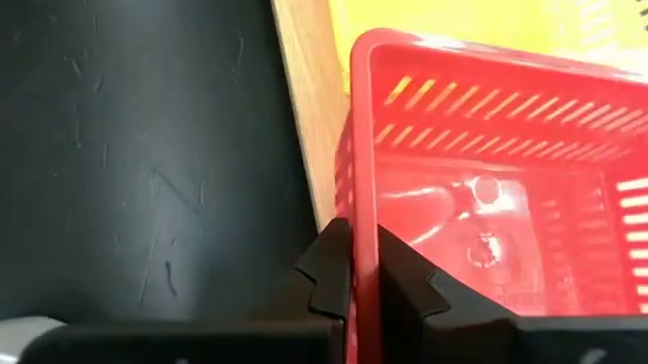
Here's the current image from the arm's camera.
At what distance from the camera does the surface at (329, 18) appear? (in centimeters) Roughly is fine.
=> 20 centimeters
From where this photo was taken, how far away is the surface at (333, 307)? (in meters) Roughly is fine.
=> 0.06 meters
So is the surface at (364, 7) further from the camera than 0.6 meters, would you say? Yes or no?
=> no
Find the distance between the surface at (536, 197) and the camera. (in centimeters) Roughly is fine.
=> 19 centimeters
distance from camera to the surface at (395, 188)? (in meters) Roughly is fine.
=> 0.17 meters
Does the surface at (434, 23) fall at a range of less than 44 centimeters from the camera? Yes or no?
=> yes
